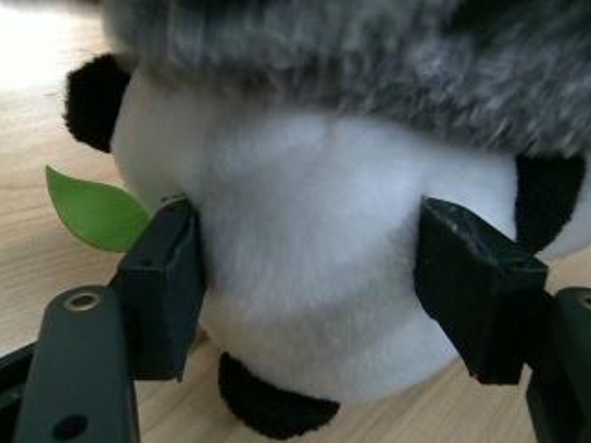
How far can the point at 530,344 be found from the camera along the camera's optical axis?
0.217 ft

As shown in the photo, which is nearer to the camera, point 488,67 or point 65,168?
point 488,67

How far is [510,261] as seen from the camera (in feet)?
0.220

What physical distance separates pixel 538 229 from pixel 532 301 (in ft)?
0.198

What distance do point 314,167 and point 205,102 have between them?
28mm

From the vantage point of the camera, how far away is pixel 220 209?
3.50 inches

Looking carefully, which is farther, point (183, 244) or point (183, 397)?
point (183, 397)

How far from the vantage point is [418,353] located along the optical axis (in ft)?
0.317

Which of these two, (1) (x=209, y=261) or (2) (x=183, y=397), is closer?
(1) (x=209, y=261)

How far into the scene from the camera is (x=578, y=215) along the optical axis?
11.7cm

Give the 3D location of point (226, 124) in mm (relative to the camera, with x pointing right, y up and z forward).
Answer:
(-15, 21, 85)

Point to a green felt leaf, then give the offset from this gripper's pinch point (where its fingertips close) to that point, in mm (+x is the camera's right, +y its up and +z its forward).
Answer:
(95, 211), offset (-80, 10, 37)

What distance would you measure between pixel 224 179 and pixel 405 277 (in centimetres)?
4.5

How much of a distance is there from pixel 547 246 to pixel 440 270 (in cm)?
6.2

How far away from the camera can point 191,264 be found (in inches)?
3.23

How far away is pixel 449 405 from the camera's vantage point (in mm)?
179

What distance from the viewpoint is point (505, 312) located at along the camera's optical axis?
6.7cm

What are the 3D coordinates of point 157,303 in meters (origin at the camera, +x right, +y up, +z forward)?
(-0.024, -0.014, 0.068)

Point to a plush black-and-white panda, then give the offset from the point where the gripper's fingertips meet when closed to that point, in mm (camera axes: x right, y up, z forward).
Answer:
[313,268], offset (1, -3, -28)
